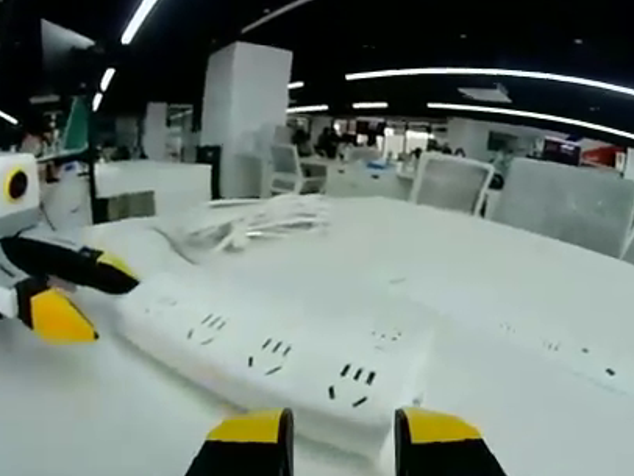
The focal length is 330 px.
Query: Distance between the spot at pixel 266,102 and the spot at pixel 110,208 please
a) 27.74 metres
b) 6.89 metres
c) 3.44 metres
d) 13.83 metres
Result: c
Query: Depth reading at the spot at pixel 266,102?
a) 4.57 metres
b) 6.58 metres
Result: a
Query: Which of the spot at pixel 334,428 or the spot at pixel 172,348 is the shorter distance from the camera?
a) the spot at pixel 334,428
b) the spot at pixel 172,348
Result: a
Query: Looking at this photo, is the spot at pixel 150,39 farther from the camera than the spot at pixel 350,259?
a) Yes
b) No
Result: a
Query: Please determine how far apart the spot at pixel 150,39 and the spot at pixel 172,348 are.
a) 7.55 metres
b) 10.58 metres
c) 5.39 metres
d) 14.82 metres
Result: c
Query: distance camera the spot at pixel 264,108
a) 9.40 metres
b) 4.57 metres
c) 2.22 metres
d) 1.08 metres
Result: b
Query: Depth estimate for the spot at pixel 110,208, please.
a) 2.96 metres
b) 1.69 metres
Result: b
